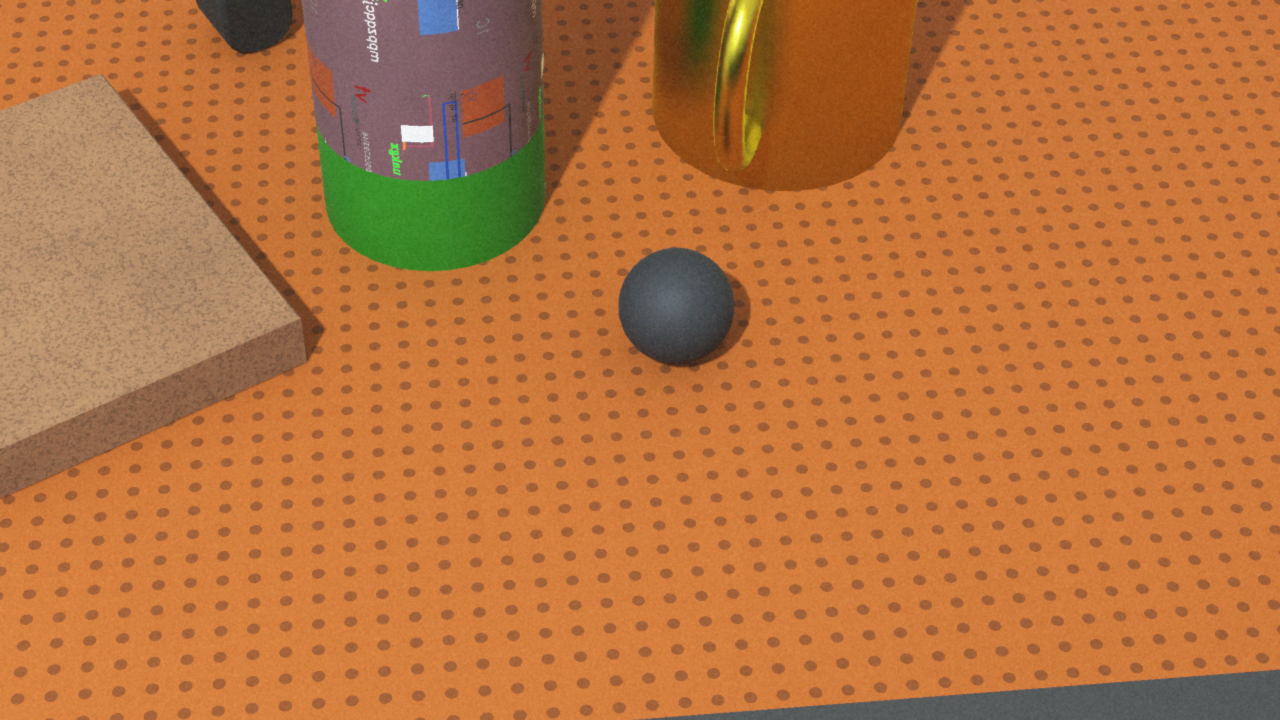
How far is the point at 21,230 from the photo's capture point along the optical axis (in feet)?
2.33

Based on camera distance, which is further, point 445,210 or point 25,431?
point 445,210

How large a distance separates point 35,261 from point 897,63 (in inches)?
11.58

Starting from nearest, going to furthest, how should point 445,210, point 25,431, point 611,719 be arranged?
point 611,719
point 25,431
point 445,210

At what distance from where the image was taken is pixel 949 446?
0.68 metres

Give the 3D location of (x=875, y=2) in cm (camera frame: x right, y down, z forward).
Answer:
(7.7, -11.7, 71.5)

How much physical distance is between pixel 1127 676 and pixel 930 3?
317 mm

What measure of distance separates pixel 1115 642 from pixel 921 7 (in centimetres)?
30.3

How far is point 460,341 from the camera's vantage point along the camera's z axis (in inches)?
27.88

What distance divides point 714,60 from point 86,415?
236 mm

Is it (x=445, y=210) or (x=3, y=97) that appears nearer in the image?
(x=445, y=210)

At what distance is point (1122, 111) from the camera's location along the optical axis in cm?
79.6

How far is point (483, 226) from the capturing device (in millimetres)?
723

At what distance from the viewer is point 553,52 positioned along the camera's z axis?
815 mm

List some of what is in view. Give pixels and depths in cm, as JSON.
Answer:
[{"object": "mug", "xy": [795, 87], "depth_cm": 72.9}]

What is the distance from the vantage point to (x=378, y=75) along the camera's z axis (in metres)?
0.67

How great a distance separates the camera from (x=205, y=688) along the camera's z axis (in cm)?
61.1

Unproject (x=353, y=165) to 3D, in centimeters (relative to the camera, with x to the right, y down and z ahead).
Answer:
(-9.3, -6.3, 70.7)
